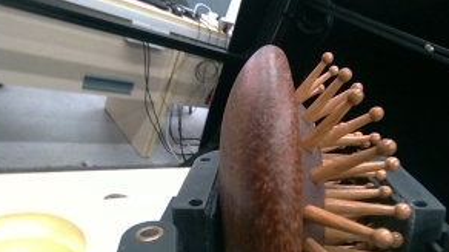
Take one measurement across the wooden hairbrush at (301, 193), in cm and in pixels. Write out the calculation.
Actual size ≈ 4.6 cm
Edges: (220, 195), (390, 192)
Apparent size = √((390 − 220)² + (195 − 192)²) = 170 px
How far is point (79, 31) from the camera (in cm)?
124.8
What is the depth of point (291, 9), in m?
1.34
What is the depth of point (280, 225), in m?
0.07
